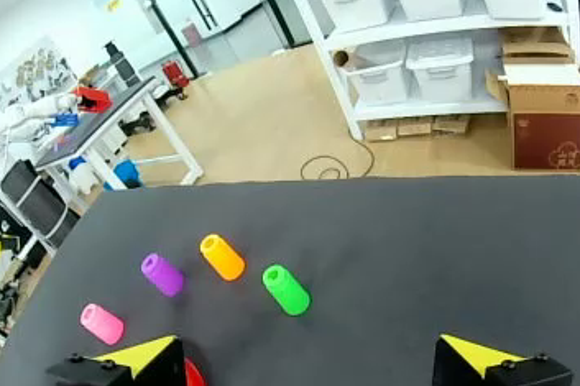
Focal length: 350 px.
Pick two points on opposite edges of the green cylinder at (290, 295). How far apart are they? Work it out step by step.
Actual size ≈ 5.8 cm
Edge pixels: (267, 268), (304, 311)
Apparent size = √((304 - 267)² + (311 - 268)²) = 57 px
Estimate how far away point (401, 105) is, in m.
1.666
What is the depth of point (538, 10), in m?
0.966
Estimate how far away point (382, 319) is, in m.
0.306
